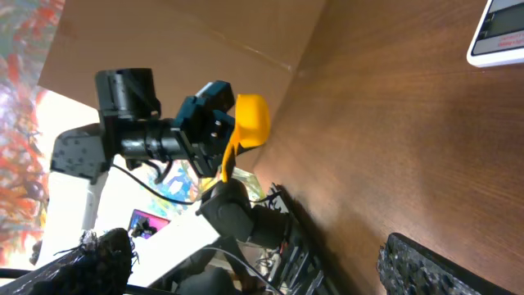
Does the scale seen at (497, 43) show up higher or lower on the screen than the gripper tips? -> higher
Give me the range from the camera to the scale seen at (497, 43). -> about 8.6 inches
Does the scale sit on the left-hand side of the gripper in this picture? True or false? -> false
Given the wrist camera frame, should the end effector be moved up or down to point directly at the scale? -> up
